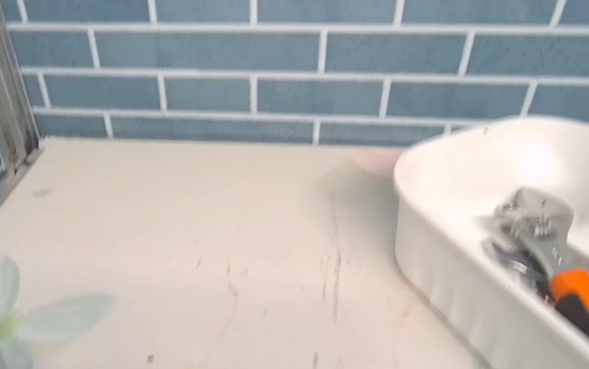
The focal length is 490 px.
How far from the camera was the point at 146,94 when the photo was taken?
0.478m

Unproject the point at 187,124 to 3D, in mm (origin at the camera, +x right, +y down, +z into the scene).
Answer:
(-114, -57, 494)

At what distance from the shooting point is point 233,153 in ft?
1.456

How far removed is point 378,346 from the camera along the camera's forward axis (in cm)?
28.9

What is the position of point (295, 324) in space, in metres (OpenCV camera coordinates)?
(-0.001, 0.080, 0.297)

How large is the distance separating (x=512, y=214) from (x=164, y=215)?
0.849 feet

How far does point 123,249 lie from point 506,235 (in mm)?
278

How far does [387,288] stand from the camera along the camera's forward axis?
32.5cm

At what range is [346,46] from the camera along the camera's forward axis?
0.450 meters

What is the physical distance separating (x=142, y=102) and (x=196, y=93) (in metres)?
0.058

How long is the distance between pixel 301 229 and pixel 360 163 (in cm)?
9.9

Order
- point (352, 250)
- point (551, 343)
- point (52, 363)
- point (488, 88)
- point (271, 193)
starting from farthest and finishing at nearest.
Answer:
1. point (488, 88)
2. point (271, 193)
3. point (352, 250)
4. point (52, 363)
5. point (551, 343)

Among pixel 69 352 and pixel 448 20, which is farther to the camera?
pixel 448 20

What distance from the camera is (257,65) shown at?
0.460 metres

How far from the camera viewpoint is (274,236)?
1.171ft

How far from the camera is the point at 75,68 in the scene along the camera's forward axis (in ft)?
1.530

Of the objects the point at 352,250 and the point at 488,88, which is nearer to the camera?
the point at 352,250

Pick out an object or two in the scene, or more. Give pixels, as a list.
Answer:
- box (420, 195)
